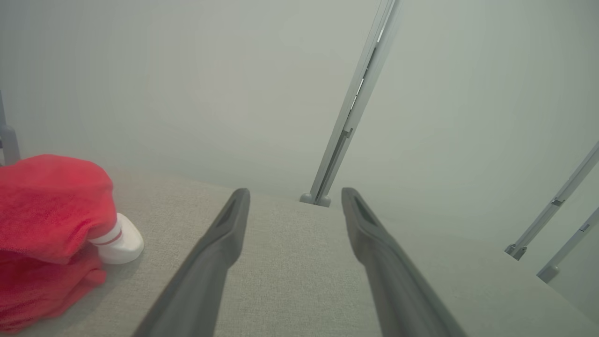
point [110, 290] camera depth - 21 cm
point [476, 14] z distance from camera - 61 cm
point [153, 45] distance from lens - 58 cm
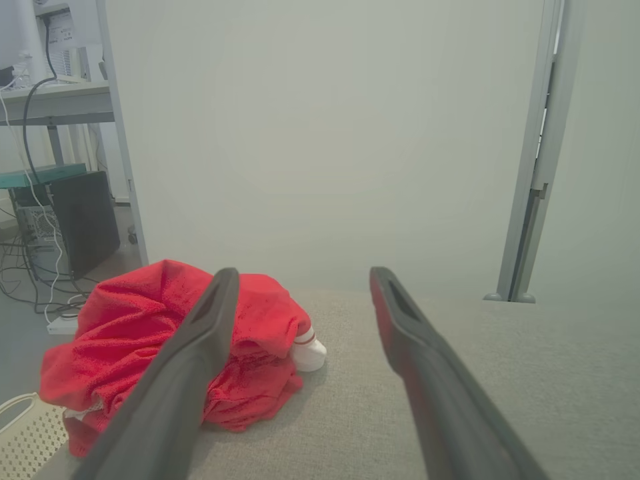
point [121, 383] camera depth - 22 cm
point [392, 93] z distance from camera - 71 cm
point [54, 85] distance from lens - 87 cm
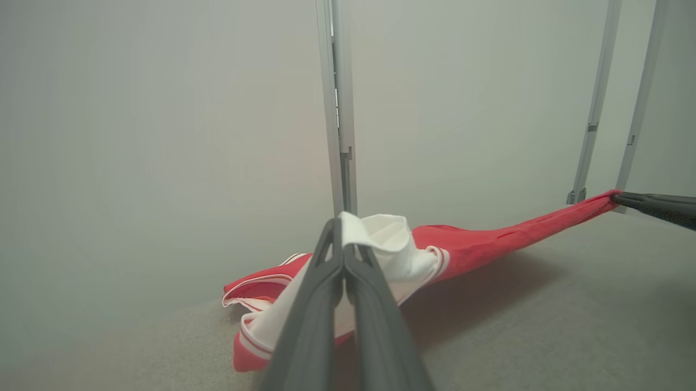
point [467, 288] camera depth - 32 cm
point [173, 169] z distance from camera - 53 cm
point [571, 155] distance from lens - 97 cm
